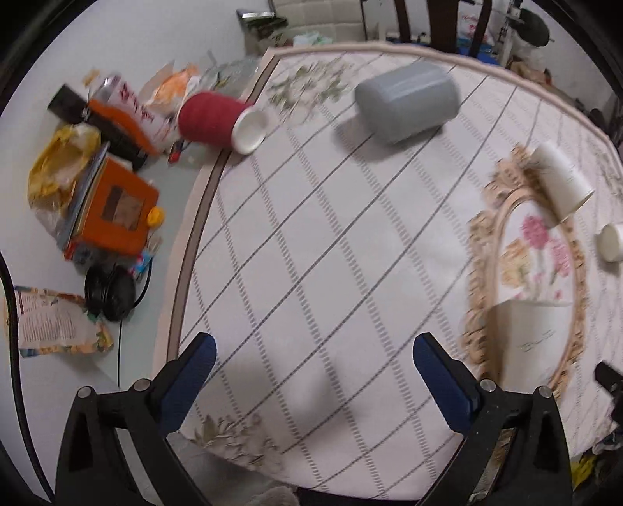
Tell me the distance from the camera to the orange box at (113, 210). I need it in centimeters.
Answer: 23.3 cm
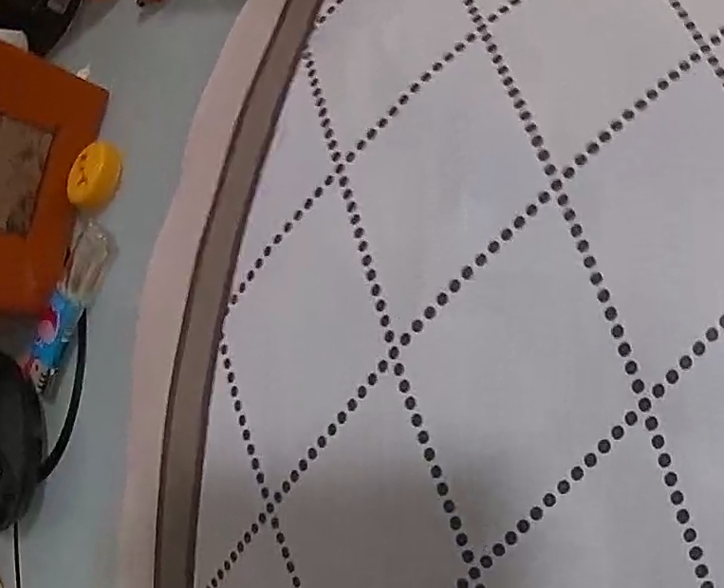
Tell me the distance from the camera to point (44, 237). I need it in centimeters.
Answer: 24.5 cm
